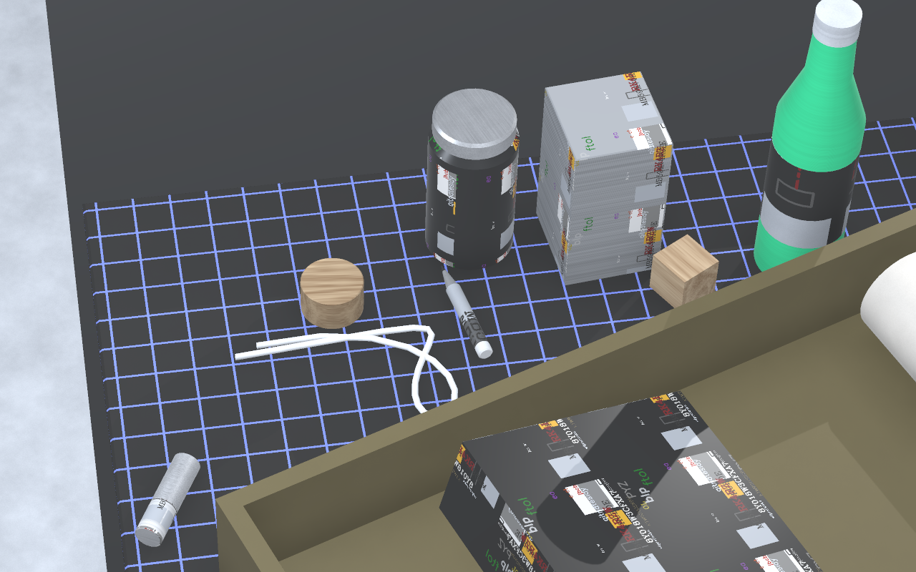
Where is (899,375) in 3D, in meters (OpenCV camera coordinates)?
(0.298, 0.060, 1.899)

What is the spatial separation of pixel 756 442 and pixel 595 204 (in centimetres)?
19.3

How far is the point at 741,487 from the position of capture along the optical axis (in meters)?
1.755

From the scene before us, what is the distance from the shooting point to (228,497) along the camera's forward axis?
1.723 metres

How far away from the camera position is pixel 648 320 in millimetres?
1830

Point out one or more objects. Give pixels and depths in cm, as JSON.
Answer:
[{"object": "bottle", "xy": [814, 144], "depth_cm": 185.1}]

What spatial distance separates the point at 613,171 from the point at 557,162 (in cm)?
4.8

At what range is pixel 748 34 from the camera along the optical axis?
211.0 centimetres

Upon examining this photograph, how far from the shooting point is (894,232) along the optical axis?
188.8 centimetres

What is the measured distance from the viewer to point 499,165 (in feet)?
6.165

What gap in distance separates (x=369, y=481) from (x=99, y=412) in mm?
584

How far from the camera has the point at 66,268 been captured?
291.2 centimetres

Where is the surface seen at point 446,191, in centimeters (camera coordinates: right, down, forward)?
(-0.7, -6.4, 189.7)

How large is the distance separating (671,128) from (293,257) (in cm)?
36.5

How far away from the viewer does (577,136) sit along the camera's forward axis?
187.0cm

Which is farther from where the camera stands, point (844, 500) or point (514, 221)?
point (514, 221)

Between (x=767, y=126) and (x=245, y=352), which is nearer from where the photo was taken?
(x=245, y=352)

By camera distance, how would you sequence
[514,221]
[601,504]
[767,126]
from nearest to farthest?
1. [601,504]
2. [514,221]
3. [767,126]
